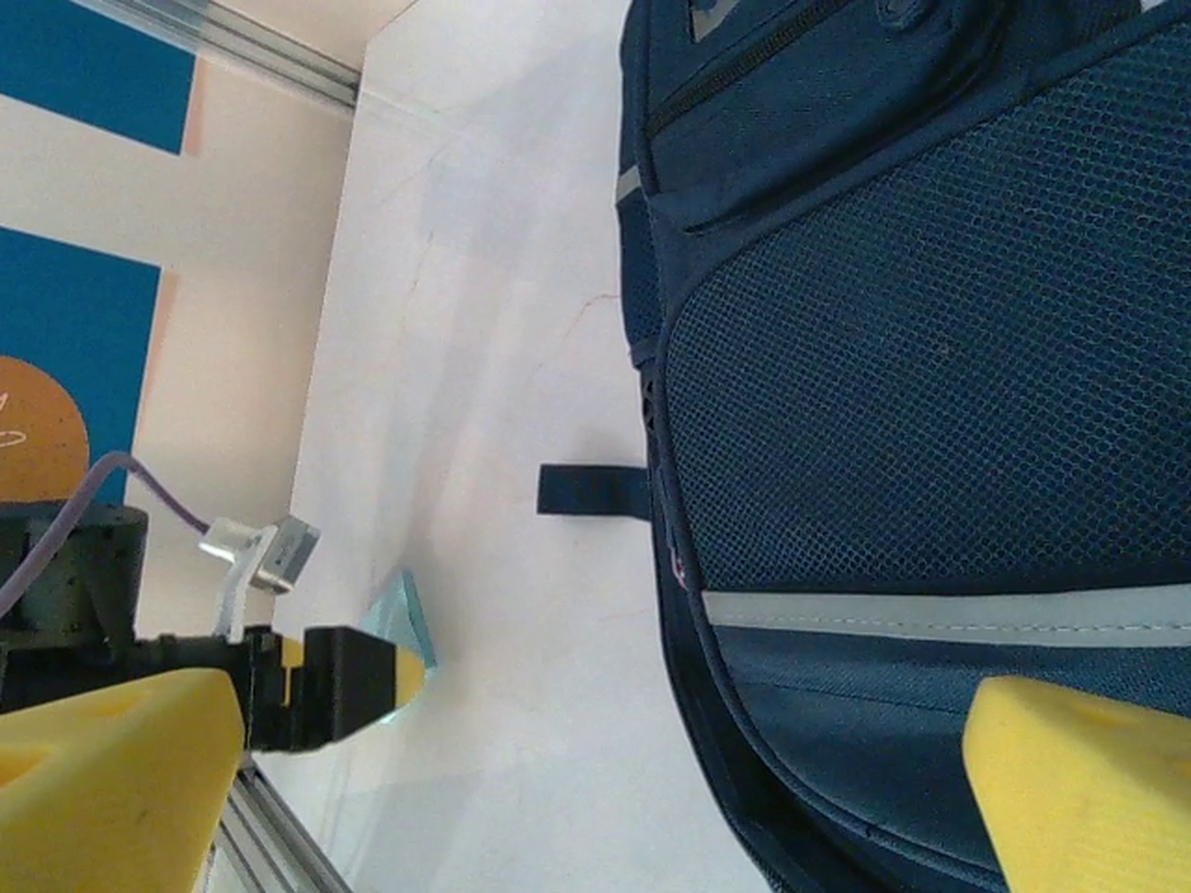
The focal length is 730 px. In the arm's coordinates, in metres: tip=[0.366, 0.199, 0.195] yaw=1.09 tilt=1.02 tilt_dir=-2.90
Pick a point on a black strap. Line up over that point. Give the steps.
Black strap: at (605, 492)
Spot straight below the gripper: (934, 671)
Error right in the picture ≈ -0.181 m
Error up in the picture ≈ 0.069 m
Picture right, in the arm's axes = (cos(yaw), sin(yaw)) = (cos(1.09), sin(1.09)) = (0.462, 0.887)
Picture up, in the arm's axes = (-sin(yaw), cos(yaw)) = (-0.887, 0.462)
Move = error right × picture right + error up × picture up = -0.181 × (0.462, 0.887) + 0.069 × (-0.887, 0.462) = (-0.145, -0.129) m
Target = tip + move = (0.366, 0.199) + (-0.145, -0.129) = (0.221, 0.070) m
Length of the move = √((-0.145)² + (-0.129)²) = 0.194 m
Lined up to begin with (within 0.02 m)? 0.194 ≥ 0.02, so no
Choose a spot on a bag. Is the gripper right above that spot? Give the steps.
Bag: at (903, 213)
Spot straight below the gripper: (934, 671)
Error right in the picture ≈ 0.006 m, ignoring height (the point only appears left of the landing spot because of the viewpoint)
Error up in the picture ≈ 0.105 m
Picture right, in the arm's axes = (cos(yaw), sin(yaw)) = (cos(1.09), sin(1.09)) = (0.462, 0.887)
Picture up, in the arm's axes = (-sin(yaw), cos(yaw)) = (-0.887, 0.462)
Move = error right × picture right + error up × picture up = 0.006 × (0.462, 0.887) + 0.105 × (-0.887, 0.462) = (-0.090, 0.054) m
Target = tip + move = (0.366, 0.199) + (-0.090, 0.054) = (0.276, 0.253) m
Length of the move = √((-0.090)² + 0.054²) = 0.105 m
Lined up (within 0.02 m)? 0.105 ≥ 0.02, so no
